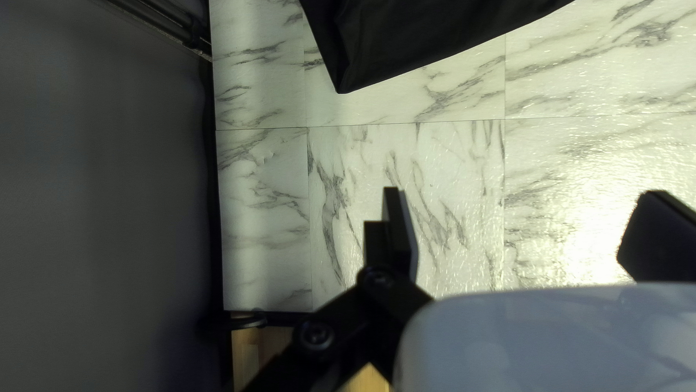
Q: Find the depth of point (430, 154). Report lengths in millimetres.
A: The camera is 612 mm from point (430, 154).
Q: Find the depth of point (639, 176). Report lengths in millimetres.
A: The camera is 571 mm from point (639, 176).
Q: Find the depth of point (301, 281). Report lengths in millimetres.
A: The camera is 660 mm from point (301, 281).
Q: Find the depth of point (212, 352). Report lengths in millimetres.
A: The camera is 690 mm from point (212, 352).
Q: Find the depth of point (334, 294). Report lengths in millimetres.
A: The camera is 654 mm from point (334, 294).
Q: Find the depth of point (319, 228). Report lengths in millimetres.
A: The camera is 648 mm from point (319, 228).
